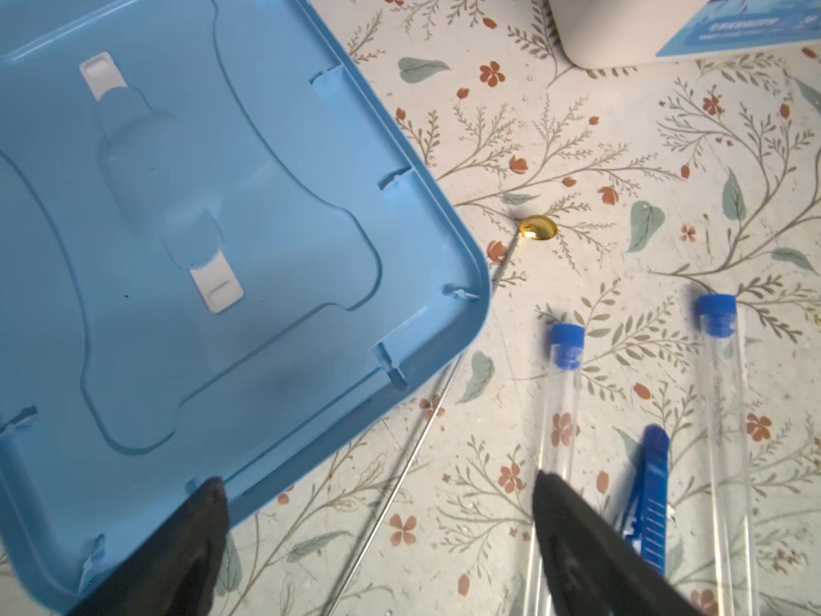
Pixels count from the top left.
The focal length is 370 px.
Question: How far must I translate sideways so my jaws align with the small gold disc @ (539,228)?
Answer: 0.090 m right

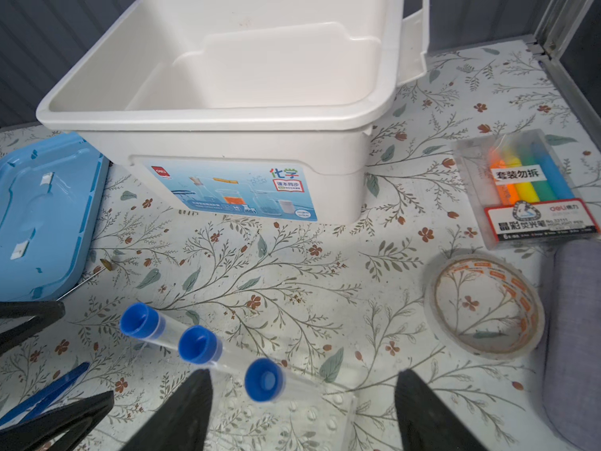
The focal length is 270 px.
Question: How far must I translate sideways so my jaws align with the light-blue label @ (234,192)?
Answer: 0.074 m left

